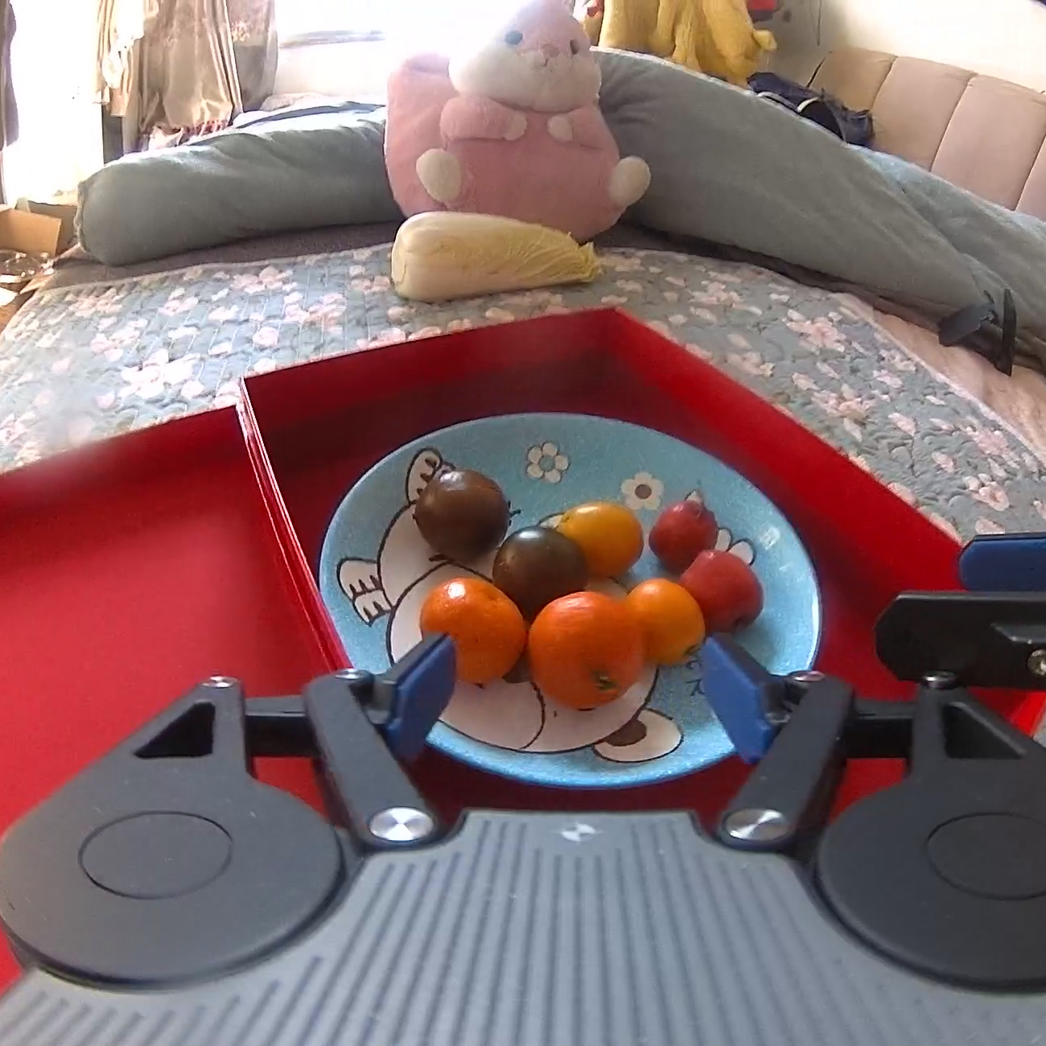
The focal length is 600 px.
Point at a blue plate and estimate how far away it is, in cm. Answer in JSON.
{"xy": [550, 463], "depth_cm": 31.2}
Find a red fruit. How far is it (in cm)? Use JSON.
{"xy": [721, 582], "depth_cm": 23.3}
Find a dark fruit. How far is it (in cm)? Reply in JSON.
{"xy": [461, 510], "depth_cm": 24.8}
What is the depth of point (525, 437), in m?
0.310
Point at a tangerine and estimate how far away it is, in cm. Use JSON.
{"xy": [483, 623], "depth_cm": 20.2}
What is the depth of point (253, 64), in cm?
149.2
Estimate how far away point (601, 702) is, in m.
0.203
